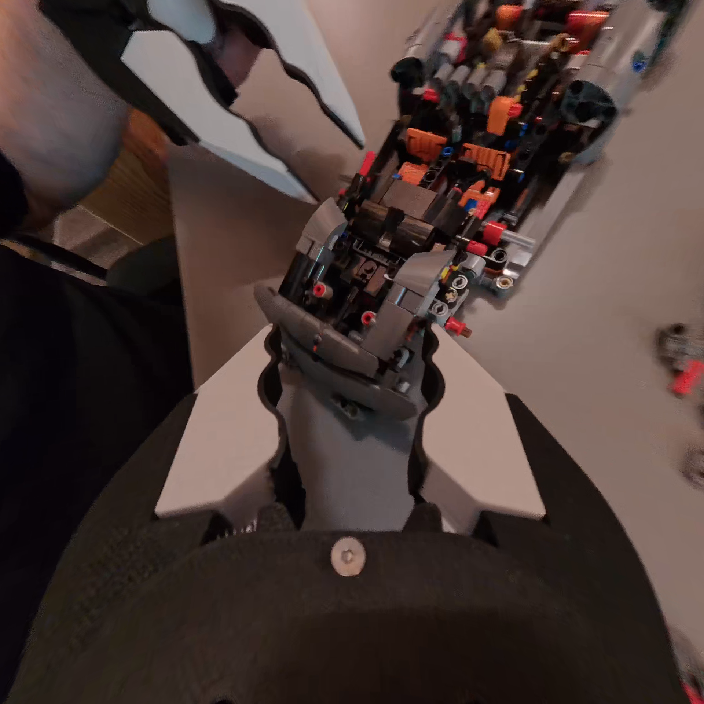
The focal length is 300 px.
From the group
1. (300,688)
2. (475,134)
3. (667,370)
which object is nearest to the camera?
(300,688)

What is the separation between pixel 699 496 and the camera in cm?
11.8

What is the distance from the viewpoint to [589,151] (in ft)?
0.476

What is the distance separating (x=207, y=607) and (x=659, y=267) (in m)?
0.210

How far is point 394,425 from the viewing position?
6.33 inches

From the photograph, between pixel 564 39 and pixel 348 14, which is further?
pixel 348 14

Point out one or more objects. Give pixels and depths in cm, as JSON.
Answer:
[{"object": "grey bumper", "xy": [335, 350], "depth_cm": 13.5}, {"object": "chassis", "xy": [381, 266], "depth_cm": 14.5}]

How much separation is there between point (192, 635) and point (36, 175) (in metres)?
0.402

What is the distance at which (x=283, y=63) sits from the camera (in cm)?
13.9

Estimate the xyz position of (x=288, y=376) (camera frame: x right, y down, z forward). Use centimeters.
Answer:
(-4.1, 1.6, 18.7)

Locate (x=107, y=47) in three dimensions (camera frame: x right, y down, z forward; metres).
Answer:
(-0.110, -0.137, 0.132)

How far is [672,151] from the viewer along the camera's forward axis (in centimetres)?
15.1

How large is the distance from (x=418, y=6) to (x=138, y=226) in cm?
58.5

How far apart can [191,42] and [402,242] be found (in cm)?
15.5

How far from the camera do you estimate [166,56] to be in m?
0.135

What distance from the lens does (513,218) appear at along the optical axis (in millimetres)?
156

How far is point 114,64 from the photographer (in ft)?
0.444

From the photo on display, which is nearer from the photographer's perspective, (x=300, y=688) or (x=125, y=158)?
(x=300, y=688)
